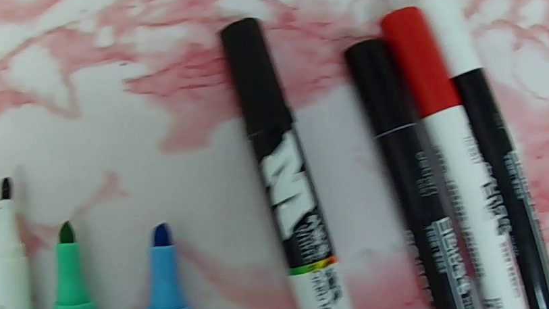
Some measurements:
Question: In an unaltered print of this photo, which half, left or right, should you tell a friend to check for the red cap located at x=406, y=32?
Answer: right

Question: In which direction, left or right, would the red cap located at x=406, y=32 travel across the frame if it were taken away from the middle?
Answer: right

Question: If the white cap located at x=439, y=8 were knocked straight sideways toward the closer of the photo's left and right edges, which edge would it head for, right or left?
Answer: right

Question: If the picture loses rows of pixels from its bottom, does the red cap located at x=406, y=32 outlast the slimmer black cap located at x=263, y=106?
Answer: yes

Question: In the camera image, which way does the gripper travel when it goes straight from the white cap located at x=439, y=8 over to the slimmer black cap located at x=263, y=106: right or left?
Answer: left

